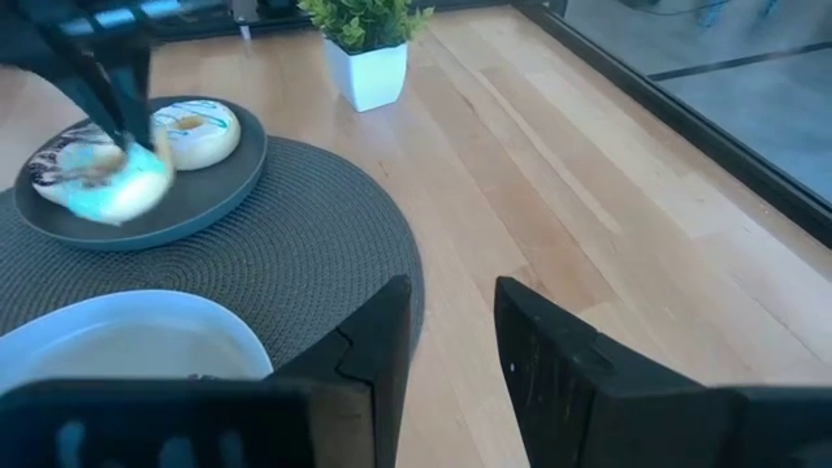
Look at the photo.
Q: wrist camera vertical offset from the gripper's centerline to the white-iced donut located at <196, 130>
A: Looks like 1.2 cm up.
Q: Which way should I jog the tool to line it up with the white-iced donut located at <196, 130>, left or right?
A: Hmm, left.
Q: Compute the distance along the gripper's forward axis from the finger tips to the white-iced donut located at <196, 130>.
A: Roughly 28.4 cm.
